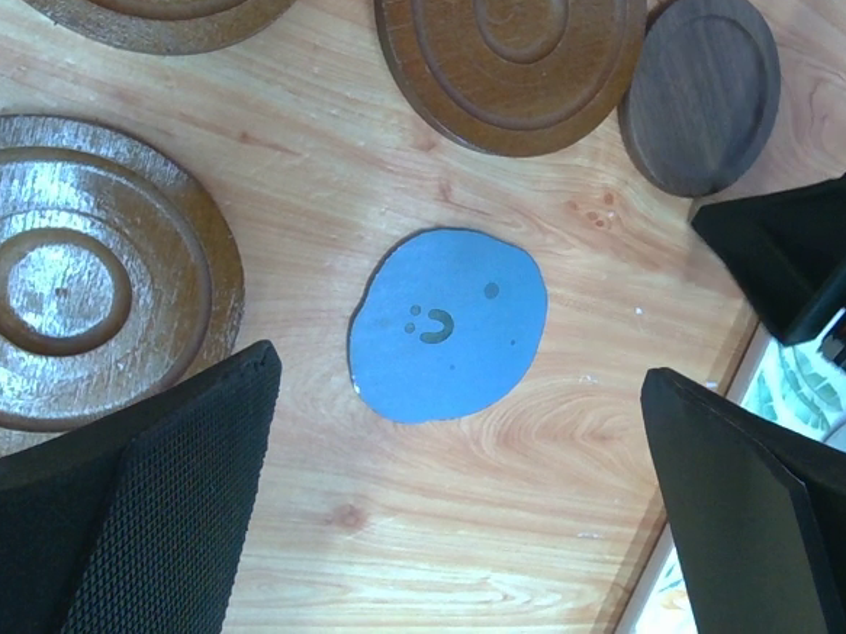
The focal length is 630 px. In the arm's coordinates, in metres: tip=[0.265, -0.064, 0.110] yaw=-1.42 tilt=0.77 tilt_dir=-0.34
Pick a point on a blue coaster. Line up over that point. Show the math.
Blue coaster: pixel (449, 322)
Going straight down, the gripper lands at: (352, 287)
Error right in the image ≈ 0.039 m
Error up in the image ≈ -0.017 m
Image right, in the arm's axes = (cos(yaw), sin(yaw)) = (cos(-1.42), sin(-1.42)) = (0.150, -0.989)
Image up, in the arm's axes = (-sin(yaw), cos(yaw)) = (0.989, 0.150)
Move = error right × image right + error up × image up = 0.039 × (0.150, -0.989) + (-0.017) × (0.989, 0.150) = (-0.011, -0.041) m
Target = tip + move = (0.265, -0.064) + (-0.011, -0.041) = (0.254, -0.105) m
Length of the move = √((-0.011)² + (-0.041)²) = 0.042 m
Lined up already (within 0.02 m)? 0.042 ≥ 0.02, so no
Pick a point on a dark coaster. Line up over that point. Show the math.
Dark coaster: pixel (697, 112)
Going straight down, the gripper lands at: (352, 287)
Error right in the image ≈ 0.157 m
Error up in the image ≈ 0.072 m
Image right, in the arm's axes = (cos(yaw), sin(yaw)) = (cos(-1.42), sin(-1.42)) = (0.150, -0.989)
Image up, in the arm's axes = (-sin(yaw), cos(yaw)) = (0.989, 0.150)
Move = error right × image right + error up × image up = 0.157 × (0.150, -0.989) + 0.072 × (0.989, 0.150) = (0.095, -0.144) m
Target = tip + move = (0.265, -0.064) + (0.095, -0.144) = (0.360, -0.208) m
Length of the move = √(0.095² + (-0.144)²) = 0.173 m
Lined up already (within 0.02 m)? 0.173 ≥ 0.02, so no
